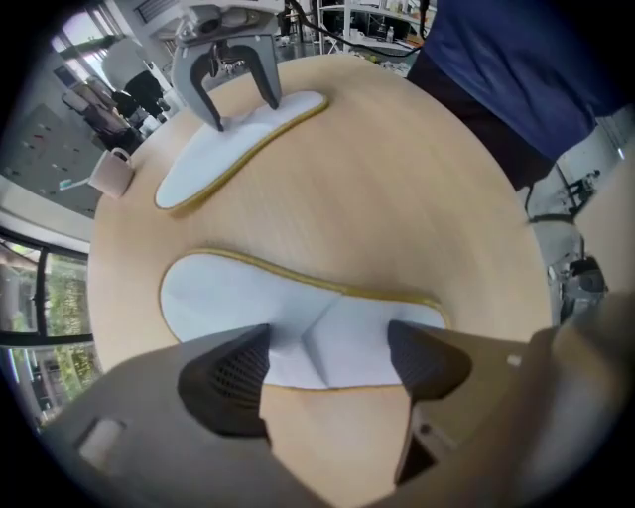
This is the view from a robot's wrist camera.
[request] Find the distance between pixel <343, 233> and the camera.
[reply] Close to 0.129 metres.
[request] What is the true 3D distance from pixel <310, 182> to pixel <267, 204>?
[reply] Approximately 0.047 metres.
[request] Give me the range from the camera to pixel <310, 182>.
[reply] Somewhere near 0.137 metres.
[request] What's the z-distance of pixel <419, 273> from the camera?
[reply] 0.124 metres or so.
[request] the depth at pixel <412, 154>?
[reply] 0.145 metres.
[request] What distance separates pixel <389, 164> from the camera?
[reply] Roughly 0.141 metres from the viewpoint.
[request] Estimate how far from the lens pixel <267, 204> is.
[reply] The depth is 0.133 metres.
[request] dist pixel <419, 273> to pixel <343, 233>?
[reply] ~0.080 metres
